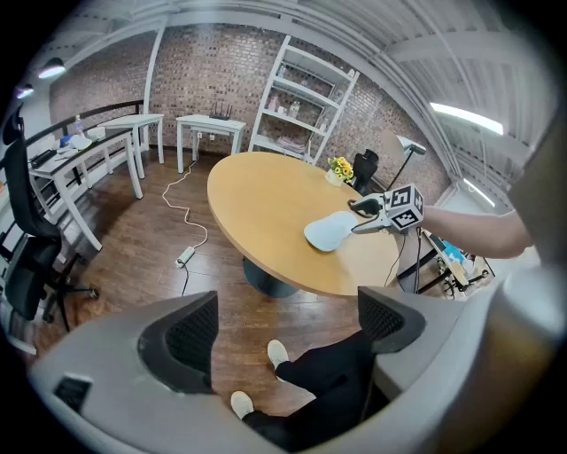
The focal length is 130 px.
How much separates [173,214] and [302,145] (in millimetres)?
2017

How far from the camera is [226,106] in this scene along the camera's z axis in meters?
1.815

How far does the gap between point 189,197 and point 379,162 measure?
13.141ft

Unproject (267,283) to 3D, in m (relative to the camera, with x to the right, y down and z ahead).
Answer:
(-0.142, 0.468, 1.004)

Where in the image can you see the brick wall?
(205, 72)

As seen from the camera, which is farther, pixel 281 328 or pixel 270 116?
pixel 270 116

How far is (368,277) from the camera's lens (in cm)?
37.7

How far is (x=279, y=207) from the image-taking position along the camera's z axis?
46.8cm

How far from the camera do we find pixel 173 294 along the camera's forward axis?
72.5 centimetres

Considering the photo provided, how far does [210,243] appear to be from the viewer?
1.119 meters

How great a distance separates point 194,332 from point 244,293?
1047 mm

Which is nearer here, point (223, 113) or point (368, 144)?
point (223, 113)

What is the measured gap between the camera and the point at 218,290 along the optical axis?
0.882 m

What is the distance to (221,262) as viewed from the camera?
1042mm

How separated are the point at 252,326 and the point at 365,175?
264.7cm

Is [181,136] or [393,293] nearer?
[393,293]

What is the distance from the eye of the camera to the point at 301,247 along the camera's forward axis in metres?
0.370

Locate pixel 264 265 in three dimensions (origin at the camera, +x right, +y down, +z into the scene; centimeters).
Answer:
(-4.8, 9.6, 30.1)
